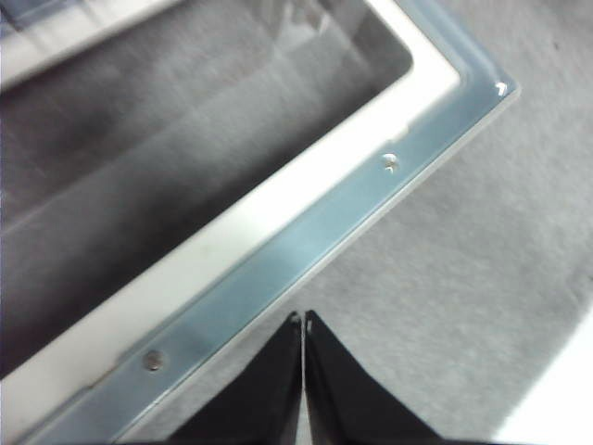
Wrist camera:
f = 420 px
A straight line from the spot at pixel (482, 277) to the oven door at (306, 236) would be 12.1 centimeters long.
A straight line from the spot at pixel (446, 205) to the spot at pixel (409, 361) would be 9.0 centimeters long.
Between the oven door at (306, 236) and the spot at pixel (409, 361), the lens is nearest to the oven door at (306, 236).
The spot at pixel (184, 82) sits 22.1 centimeters from the camera.
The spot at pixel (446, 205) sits 24.4 centimeters from the camera.
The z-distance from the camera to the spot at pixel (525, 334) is 23.6 centimeters.
